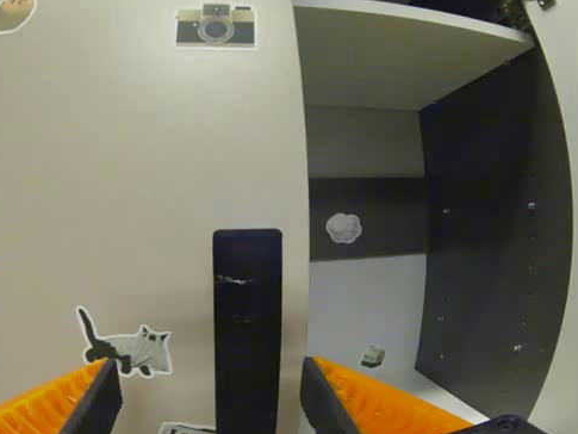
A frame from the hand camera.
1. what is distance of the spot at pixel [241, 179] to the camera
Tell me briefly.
The camera is separated from the spot at pixel [241, 179] by 181 mm.
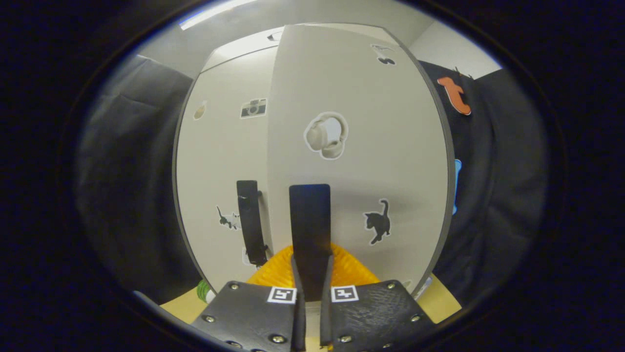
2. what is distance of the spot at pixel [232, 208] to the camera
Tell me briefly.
The camera is separated from the spot at pixel [232, 208] by 231 mm.
